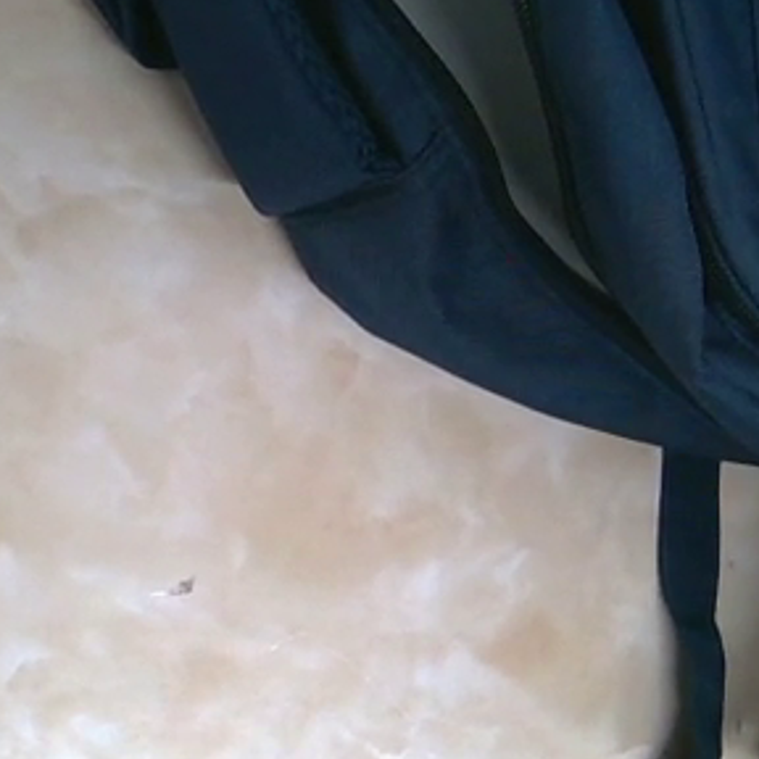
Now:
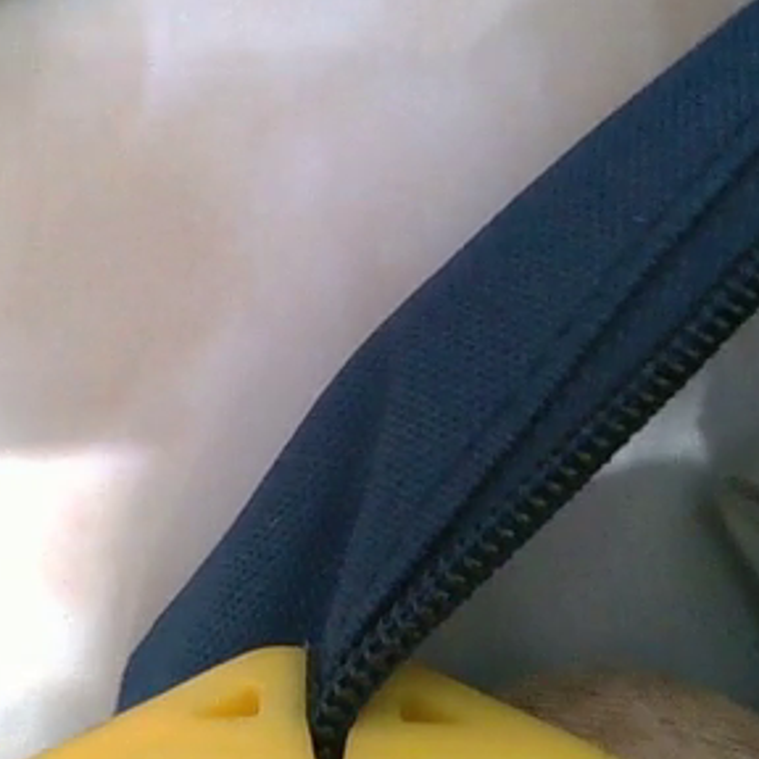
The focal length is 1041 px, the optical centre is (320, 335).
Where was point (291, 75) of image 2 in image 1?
out of view
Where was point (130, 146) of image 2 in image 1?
out of view
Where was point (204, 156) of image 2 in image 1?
out of view
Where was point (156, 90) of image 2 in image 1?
out of view
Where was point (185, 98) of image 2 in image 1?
out of view
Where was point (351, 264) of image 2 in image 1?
out of view
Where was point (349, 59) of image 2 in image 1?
out of view
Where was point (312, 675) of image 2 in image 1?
on the gripper
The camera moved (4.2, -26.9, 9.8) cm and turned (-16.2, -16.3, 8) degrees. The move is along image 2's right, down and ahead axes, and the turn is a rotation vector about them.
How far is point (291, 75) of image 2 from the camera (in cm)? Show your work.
Match in image 1: out of view, so can't triangulate
Depth: about 11.6 cm
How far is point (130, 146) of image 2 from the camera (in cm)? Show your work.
Match in image 1: out of view, so can't triangulate
Depth: about 11.4 cm
